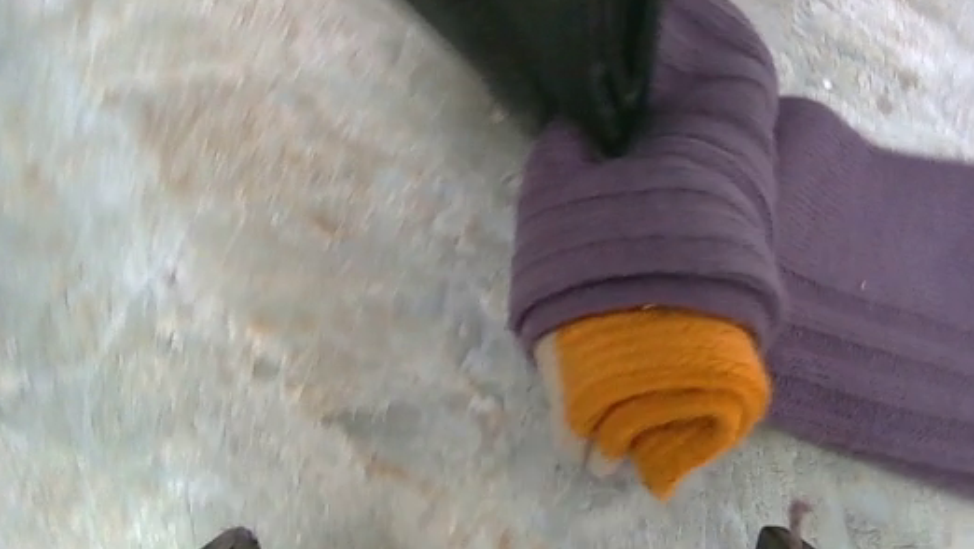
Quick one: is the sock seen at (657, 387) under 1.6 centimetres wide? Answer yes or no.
No.

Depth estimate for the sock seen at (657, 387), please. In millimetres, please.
Approximately 110 millimetres.

